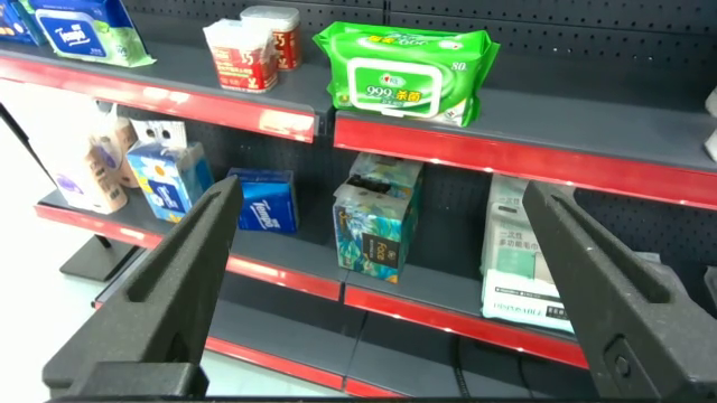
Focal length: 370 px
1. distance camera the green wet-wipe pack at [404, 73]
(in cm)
Estimated at 42.5 centimetres.
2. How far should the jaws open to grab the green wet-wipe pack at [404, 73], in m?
Close to 0.105 metres.
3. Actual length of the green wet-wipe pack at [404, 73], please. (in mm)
My estimate is 182 millimetres.
